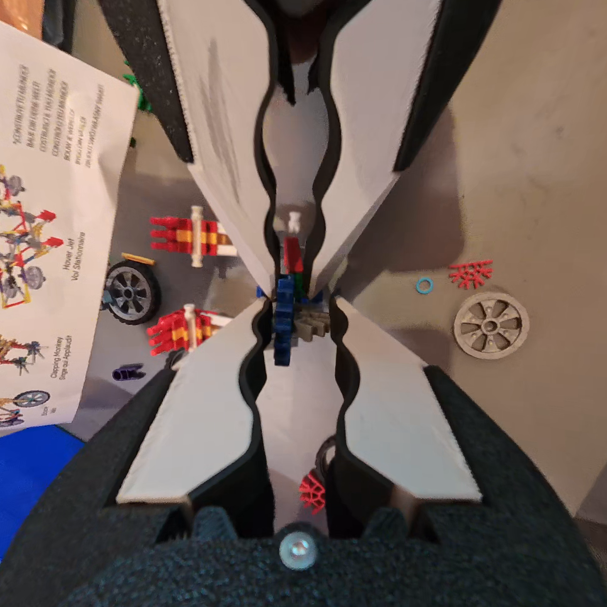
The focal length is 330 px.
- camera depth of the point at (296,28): 11.0 centimetres
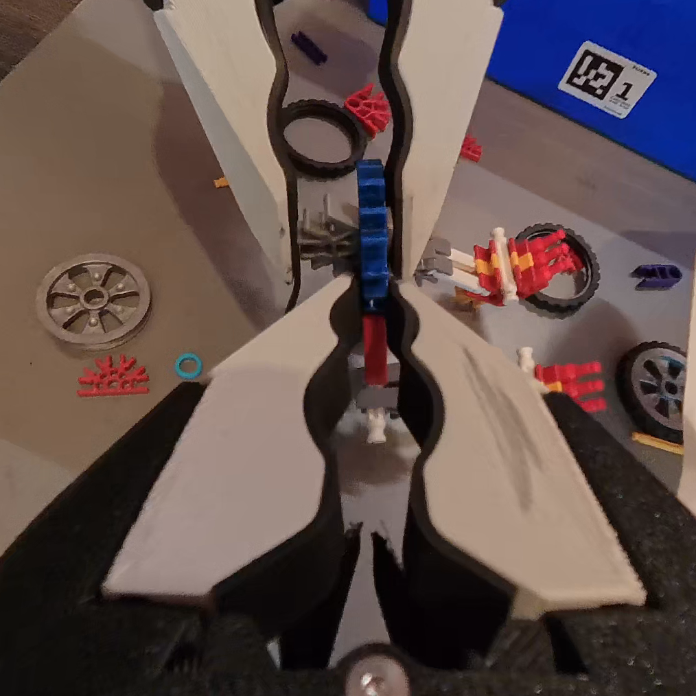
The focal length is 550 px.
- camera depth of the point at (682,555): 6.6 centimetres
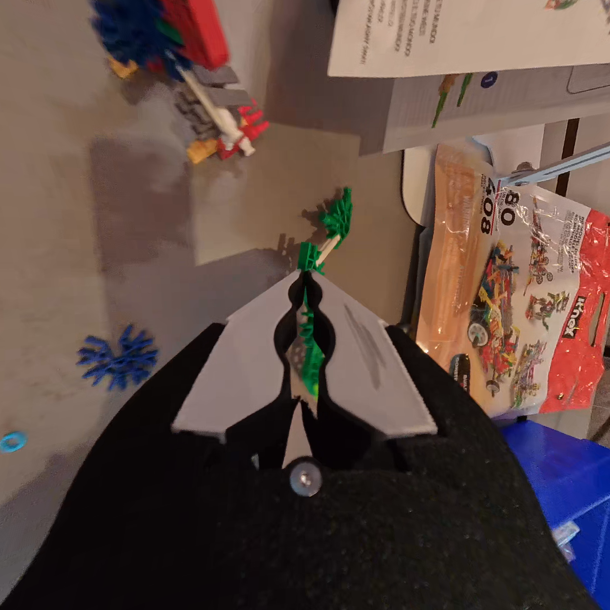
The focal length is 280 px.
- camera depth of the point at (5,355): 14.5 centimetres
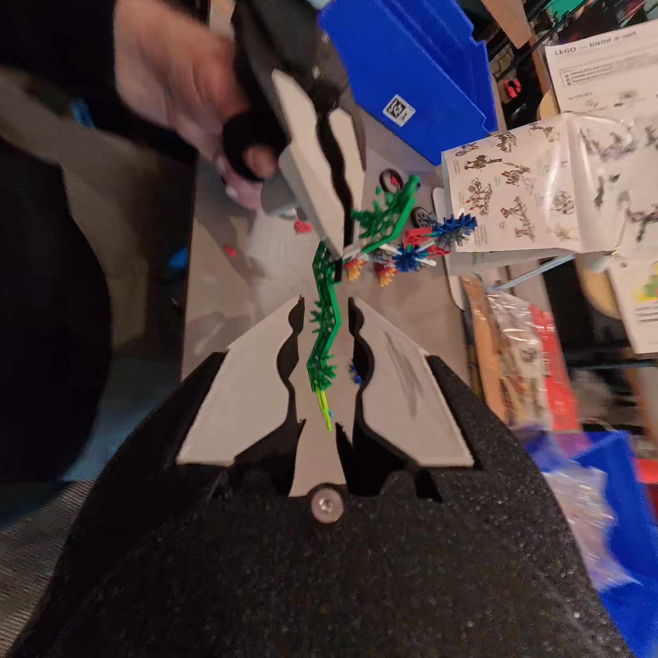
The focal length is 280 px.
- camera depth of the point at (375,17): 31.5 centimetres
